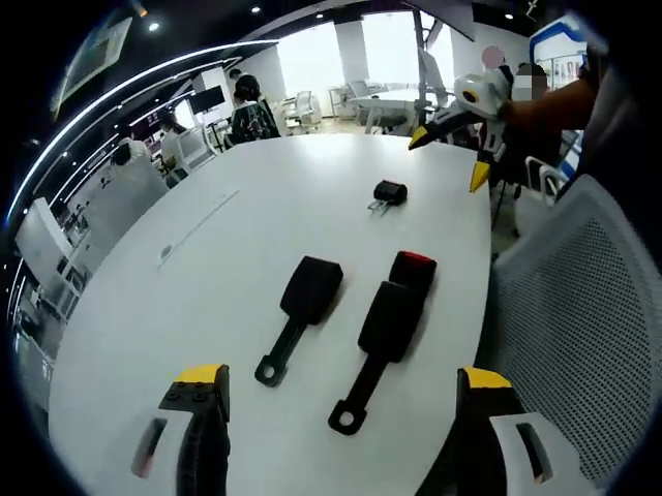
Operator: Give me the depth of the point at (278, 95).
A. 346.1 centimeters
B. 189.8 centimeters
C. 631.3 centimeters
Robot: A
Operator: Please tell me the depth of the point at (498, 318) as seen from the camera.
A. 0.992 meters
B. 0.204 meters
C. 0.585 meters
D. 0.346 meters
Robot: B
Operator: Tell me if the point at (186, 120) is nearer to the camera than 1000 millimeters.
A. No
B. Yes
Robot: A
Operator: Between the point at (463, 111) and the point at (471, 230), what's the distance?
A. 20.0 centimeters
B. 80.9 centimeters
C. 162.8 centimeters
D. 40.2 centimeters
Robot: A
